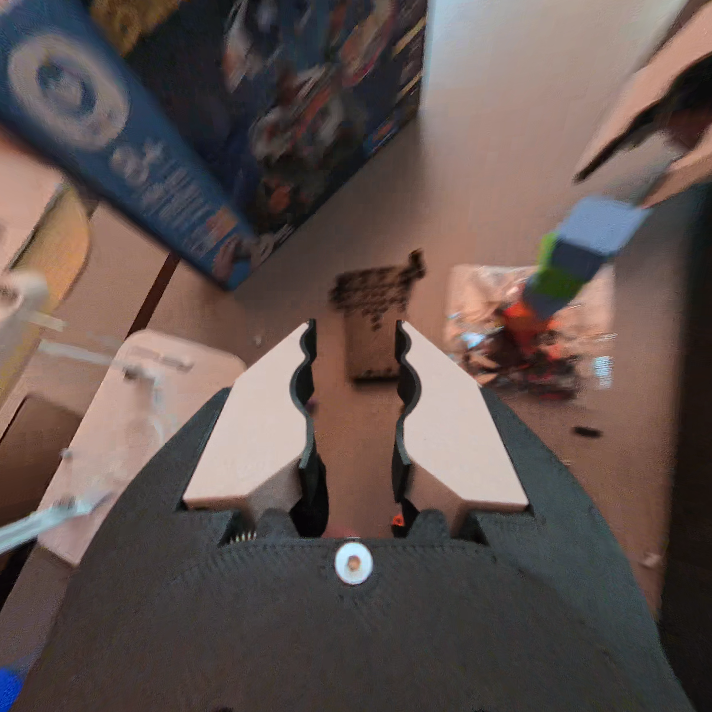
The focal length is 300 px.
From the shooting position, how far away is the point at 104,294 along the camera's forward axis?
370mm

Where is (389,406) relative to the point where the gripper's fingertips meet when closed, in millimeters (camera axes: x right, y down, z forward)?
(29, 61, 114)

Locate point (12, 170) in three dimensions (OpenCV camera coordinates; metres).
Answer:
(-0.174, -0.094, 0.151)

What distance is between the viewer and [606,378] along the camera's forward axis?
0.239m

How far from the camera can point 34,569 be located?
0.942 ft

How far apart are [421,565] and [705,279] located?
333mm

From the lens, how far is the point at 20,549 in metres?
0.297

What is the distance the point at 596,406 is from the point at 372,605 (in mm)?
266

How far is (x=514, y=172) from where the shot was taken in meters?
0.308

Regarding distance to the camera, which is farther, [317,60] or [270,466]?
[317,60]

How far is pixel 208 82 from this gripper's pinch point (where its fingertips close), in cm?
18.4

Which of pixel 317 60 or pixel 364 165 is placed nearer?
pixel 317 60

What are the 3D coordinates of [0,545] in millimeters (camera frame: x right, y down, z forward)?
(-253, 135, 213)

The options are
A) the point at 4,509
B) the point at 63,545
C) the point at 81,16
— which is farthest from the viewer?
the point at 4,509

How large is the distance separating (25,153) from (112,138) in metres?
0.041

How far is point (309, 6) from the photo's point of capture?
0.198 m

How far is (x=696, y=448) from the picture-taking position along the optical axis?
20.5cm

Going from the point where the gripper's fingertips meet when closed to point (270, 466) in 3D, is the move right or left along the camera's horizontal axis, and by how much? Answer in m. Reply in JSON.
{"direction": "left", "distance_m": 0.020}

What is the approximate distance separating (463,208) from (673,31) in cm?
15.7

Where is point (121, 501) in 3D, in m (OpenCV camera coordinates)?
(-0.049, 0.030, 0.062)

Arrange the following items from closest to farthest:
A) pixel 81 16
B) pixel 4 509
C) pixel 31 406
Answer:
pixel 81 16
pixel 4 509
pixel 31 406

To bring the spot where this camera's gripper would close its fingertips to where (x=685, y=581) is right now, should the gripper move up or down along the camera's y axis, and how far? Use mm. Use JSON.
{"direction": "down", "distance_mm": 157}

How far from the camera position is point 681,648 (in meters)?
0.179

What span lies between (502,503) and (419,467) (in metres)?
0.018

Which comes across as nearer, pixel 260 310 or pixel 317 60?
pixel 317 60

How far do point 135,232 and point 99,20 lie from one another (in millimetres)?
301

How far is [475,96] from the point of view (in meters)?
0.346
